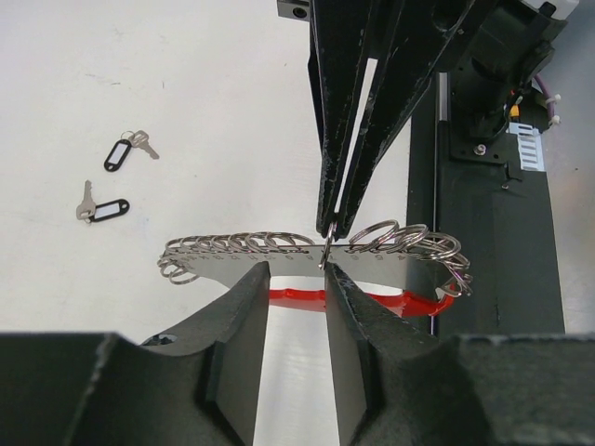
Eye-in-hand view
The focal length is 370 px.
How big is the gap between the gripper tips and the black-rimmed key tag at pixel <116, 208>? Reply in plain English. From the end effector fingertips to the black-rimmed key tag at pixel <116, 208> it is 35.5 centimetres.
